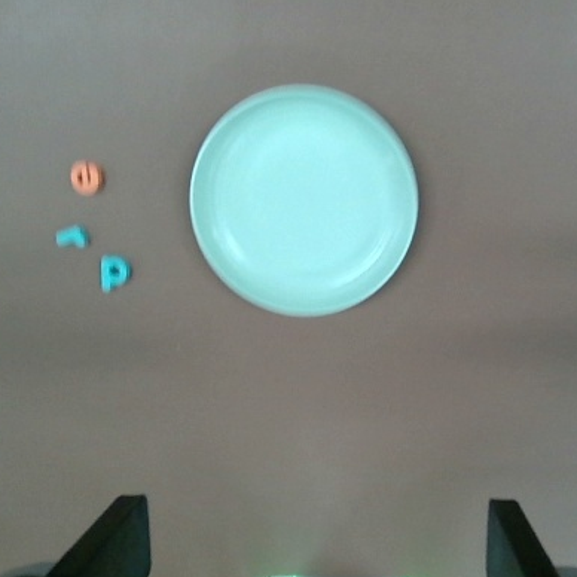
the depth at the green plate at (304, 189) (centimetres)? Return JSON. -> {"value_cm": 52.0}
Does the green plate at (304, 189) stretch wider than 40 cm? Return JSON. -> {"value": false}
